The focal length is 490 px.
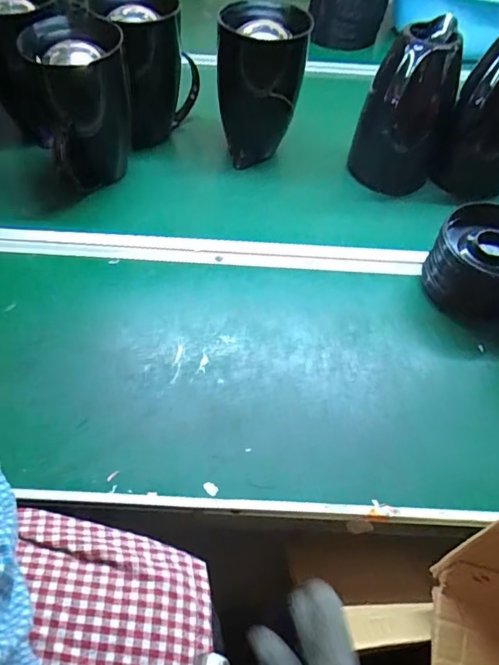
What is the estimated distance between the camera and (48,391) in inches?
20.59

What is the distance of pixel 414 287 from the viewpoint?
68.1 cm

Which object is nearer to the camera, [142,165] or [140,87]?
[142,165]

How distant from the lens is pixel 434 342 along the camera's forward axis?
0.621 meters

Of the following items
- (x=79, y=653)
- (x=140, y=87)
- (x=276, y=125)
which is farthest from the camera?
(x=140, y=87)

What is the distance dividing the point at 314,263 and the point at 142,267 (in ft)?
0.760

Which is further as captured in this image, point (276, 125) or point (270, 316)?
point (276, 125)

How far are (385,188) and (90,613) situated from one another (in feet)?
2.413

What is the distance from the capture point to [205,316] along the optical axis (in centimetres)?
61.0

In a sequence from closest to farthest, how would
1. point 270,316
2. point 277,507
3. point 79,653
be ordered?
1. point 79,653
2. point 277,507
3. point 270,316

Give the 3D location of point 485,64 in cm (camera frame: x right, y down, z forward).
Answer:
(32.2, -36.4, 71.8)

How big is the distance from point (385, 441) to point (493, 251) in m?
0.284

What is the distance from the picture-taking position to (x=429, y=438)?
530mm

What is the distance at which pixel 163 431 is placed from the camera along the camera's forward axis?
520mm

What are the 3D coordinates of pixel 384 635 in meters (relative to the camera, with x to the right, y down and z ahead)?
(0.125, 0.280, 0.440)

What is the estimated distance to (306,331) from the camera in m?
0.611

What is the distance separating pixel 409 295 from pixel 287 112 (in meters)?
0.337

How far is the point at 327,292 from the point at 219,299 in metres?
0.143

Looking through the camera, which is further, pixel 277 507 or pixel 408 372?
pixel 408 372

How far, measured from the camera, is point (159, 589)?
1.108 ft

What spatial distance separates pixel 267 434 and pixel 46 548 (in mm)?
250

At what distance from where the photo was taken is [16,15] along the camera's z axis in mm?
685

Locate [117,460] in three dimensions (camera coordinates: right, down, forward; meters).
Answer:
(-0.135, 0.131, 0.487)
